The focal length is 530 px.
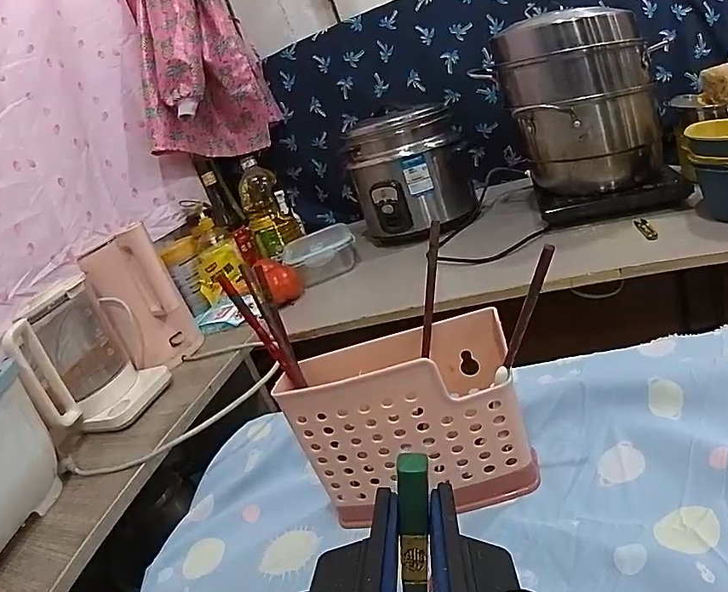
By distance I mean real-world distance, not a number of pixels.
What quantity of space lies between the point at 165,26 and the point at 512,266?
98.3 centimetres

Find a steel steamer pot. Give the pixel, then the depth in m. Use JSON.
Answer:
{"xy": [576, 101], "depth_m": 0.769}

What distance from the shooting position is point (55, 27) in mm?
970

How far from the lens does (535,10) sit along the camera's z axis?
1036 mm

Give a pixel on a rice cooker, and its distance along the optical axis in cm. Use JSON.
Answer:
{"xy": [409, 169], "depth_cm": 100.6}

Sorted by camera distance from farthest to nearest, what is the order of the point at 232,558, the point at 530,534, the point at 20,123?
the point at 20,123 → the point at 232,558 → the point at 530,534

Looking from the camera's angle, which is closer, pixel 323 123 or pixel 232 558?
pixel 232 558

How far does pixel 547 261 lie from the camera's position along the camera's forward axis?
32.9 centimetres

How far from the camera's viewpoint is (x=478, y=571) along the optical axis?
0.080 metres

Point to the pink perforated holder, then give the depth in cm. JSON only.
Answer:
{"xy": [405, 416], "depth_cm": 39.1}

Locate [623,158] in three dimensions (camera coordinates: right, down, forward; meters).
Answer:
(0.433, -0.248, 0.806)

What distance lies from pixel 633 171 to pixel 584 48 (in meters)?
0.231

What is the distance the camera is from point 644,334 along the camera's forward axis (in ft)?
2.639

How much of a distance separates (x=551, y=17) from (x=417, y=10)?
464 mm

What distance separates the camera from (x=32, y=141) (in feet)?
2.944

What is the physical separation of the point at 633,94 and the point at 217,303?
86.6cm

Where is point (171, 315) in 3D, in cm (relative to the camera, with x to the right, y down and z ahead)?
(-32.0, 2.5, 83.9)

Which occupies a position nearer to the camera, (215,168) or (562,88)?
(562,88)

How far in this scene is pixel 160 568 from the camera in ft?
1.570

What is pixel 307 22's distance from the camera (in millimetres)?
1299

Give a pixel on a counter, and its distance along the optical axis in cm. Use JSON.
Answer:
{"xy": [669, 246], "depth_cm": 67.4}
